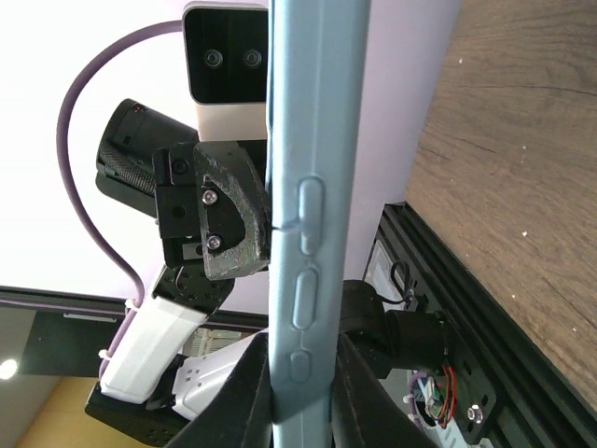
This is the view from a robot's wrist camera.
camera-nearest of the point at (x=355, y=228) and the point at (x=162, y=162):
the point at (x=162, y=162)
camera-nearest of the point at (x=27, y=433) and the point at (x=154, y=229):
the point at (x=154, y=229)
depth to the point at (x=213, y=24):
15.9 cm
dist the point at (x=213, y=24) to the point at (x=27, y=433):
462.3 cm
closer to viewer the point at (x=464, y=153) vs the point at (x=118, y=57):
the point at (x=464, y=153)
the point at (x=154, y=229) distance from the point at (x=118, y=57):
28.8 cm
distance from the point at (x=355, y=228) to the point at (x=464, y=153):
29.9 cm
